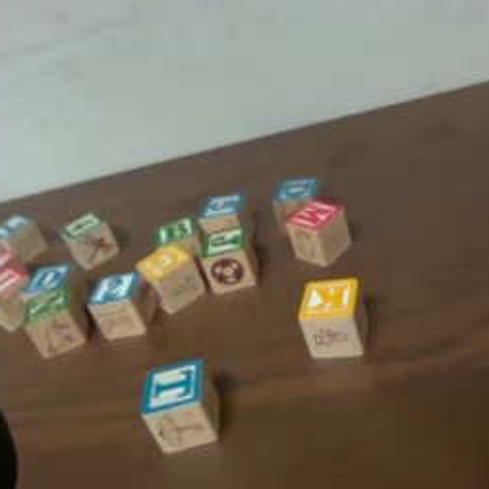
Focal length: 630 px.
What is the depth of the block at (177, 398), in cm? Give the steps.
Real span ≈ 4.2 cm
Endpoints: (169, 365), (190, 448)
Span in the image = sqrt((190 - 169)^2 + (448 - 365)^2) = 86 px
Depth = focal length * real span / span in the image = 630 * 4.2 / 86 = 30.8 cm
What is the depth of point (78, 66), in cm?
58.7
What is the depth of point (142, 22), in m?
0.569
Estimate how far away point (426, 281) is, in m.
0.380
